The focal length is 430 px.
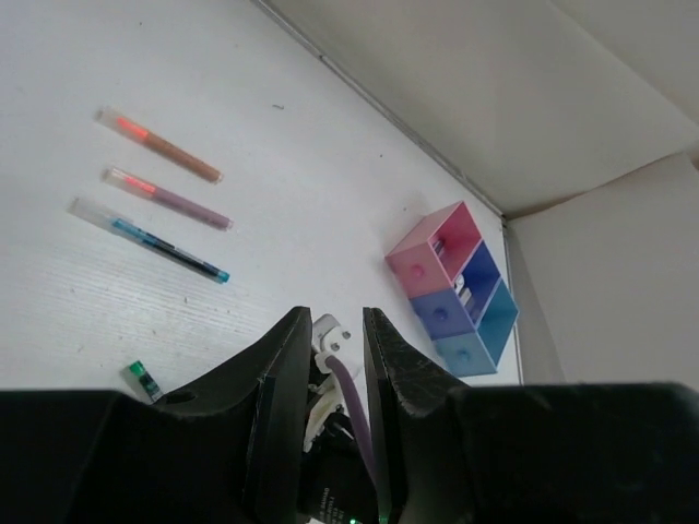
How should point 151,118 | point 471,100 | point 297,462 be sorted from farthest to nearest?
1. point 471,100
2. point 151,118
3. point 297,462

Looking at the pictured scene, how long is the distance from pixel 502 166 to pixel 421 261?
0.424m

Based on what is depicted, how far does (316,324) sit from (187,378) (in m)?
0.161

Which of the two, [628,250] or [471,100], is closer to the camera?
[471,100]

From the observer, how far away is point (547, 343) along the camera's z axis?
0.895 m

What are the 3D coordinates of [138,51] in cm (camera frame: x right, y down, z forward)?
(-21.0, -21.2, 41.4)

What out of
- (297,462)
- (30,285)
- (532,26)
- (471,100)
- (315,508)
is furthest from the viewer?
(471,100)

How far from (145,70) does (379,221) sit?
1.145 feet

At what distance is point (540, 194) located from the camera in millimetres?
973

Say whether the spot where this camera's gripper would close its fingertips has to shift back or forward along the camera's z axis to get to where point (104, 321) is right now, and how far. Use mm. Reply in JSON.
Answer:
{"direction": "forward", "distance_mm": 180}

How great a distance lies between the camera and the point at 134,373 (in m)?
0.333

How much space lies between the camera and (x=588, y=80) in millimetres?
681

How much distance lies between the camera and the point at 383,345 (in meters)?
0.103

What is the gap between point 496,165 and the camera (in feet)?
2.912

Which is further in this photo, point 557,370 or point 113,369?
point 557,370

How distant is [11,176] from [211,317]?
0.607 feet

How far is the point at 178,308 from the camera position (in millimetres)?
375

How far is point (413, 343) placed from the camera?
0.611m

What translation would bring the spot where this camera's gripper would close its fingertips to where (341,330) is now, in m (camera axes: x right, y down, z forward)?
(-0.002, 0.025, 0.138)

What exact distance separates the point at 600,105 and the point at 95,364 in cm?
82.0

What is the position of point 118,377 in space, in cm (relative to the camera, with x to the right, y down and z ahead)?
(-18.0, 8.4, 32.6)

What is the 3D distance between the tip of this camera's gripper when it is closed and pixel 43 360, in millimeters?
260

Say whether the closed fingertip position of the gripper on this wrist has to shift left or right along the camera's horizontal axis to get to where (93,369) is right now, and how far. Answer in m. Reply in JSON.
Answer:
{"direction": "left", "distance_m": 0.187}

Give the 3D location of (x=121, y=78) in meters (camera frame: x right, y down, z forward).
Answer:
(-0.215, -0.177, 0.394)

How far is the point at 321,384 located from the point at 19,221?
249mm

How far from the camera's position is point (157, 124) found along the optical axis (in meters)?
0.408

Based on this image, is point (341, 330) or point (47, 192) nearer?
point (341, 330)
